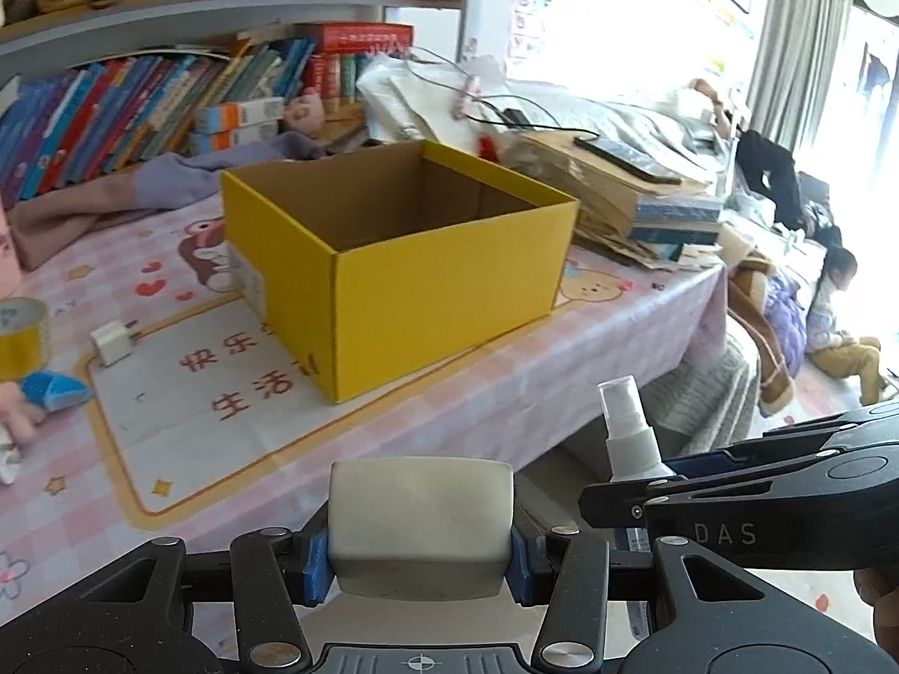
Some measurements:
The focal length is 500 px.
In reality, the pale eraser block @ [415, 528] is 43 mm wide.
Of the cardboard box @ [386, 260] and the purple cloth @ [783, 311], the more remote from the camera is the purple cloth.
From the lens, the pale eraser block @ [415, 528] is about 113 mm away.
